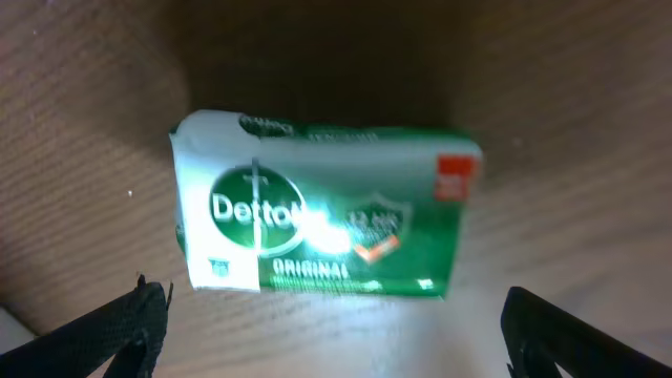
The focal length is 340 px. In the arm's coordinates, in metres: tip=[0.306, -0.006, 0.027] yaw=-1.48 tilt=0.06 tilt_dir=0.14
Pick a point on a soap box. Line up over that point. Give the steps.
Soap box: at (319, 227)
Spot straight below the gripper: (332, 286)
Error right in the picture ≈ -0.004 m
Error up in the picture ≈ 0.020 m
Picture right, in the arm's axes = (cos(yaw), sin(yaw)) = (cos(-1.48), sin(-1.48)) = (0.091, -0.996)
Picture up, in the arm's axes = (-sin(yaw), cos(yaw)) = (0.996, 0.091)
Move = error right × picture right + error up × picture up = -0.004 × (0.091, -0.996) + 0.020 × (0.996, 0.091) = (0.020, 0.006) m
Target = tip + move = (0.306, -0.006) + (0.020, 0.006) = (0.326, 0.000) m
Length of the move = √(0.020² + 0.006²) = 0.021 m
Lined up to begin with (within 0.02 m)? 0.021 ≥ 0.02, so no
